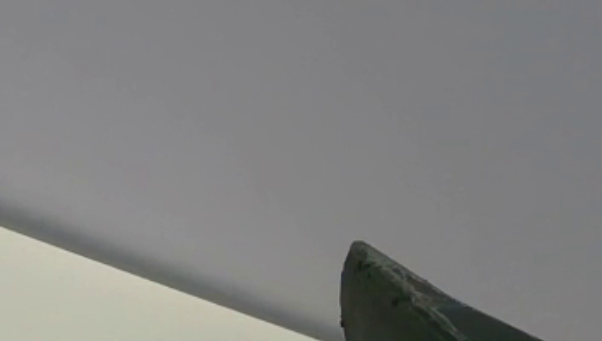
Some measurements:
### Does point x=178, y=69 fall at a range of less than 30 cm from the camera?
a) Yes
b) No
b) No

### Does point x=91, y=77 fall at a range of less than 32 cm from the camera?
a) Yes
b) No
b) No

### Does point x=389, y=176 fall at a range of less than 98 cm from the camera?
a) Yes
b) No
a) Yes

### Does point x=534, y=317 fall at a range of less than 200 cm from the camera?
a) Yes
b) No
a) Yes

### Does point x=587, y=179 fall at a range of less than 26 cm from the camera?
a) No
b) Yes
a) No

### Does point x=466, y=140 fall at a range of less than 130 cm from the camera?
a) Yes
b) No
a) Yes

